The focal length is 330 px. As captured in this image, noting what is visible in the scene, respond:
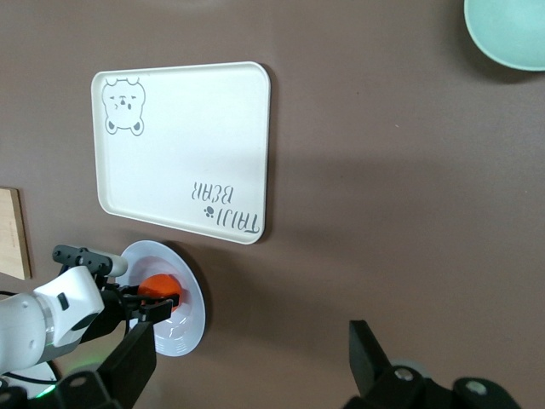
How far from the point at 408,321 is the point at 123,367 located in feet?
1.281

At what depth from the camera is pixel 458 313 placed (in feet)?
1.290

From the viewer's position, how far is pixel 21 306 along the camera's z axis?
0.371 meters

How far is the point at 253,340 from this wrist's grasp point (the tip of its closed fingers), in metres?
0.417

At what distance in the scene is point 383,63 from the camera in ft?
1.269

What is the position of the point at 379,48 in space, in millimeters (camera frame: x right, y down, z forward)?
(124, -186, 386)

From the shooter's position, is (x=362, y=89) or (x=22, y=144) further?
(x=22, y=144)

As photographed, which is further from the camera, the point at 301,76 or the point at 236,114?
the point at 236,114

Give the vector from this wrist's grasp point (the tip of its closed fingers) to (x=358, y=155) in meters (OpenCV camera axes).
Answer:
(0.118, -0.123, 0.254)

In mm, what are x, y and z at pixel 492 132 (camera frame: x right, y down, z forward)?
(233, -78, 348)

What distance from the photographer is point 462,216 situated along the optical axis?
374 mm

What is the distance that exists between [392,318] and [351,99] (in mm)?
288

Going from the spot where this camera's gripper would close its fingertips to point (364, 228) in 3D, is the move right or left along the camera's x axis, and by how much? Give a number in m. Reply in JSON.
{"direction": "right", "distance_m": 0.128}

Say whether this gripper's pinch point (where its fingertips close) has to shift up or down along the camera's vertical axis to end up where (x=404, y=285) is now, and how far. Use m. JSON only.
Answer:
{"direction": "down", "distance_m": 0.042}

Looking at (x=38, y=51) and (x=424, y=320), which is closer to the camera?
(x=424, y=320)

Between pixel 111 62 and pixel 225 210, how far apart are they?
1.147 feet

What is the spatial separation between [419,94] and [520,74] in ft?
0.310

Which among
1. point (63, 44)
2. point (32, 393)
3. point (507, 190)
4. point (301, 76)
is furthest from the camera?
point (32, 393)

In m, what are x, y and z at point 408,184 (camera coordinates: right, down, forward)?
(0.161, -0.026, 0.396)

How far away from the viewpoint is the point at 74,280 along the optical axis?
1.277ft

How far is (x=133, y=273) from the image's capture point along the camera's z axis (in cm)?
61.8

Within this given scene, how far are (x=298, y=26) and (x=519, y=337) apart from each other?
45.7 cm

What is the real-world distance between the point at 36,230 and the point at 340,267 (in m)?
0.768

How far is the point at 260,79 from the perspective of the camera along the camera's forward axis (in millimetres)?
459

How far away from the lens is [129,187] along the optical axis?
0.618 metres

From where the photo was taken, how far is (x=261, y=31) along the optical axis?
450 mm

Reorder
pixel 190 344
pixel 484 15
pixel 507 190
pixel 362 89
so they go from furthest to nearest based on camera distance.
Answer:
1. pixel 190 344
2. pixel 362 89
3. pixel 507 190
4. pixel 484 15
